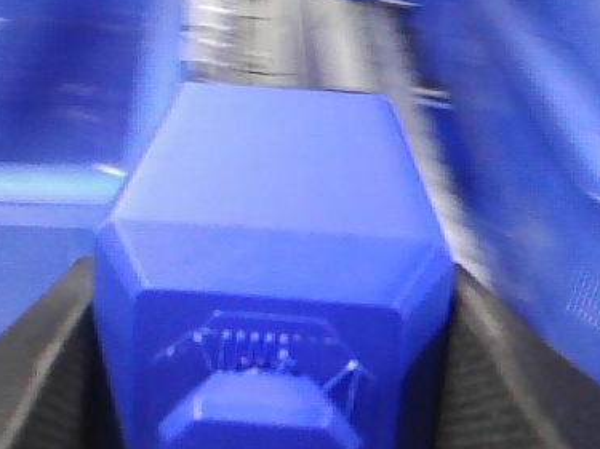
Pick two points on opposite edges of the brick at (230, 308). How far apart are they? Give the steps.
True size ≈ 4.5 cm
Edges: (95, 302), (448, 320)
Apparent size = √((448 - 95)² + (320 - 302)²) = 353 px
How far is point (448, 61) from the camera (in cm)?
70.9
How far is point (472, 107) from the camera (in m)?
0.63
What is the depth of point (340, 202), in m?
0.11
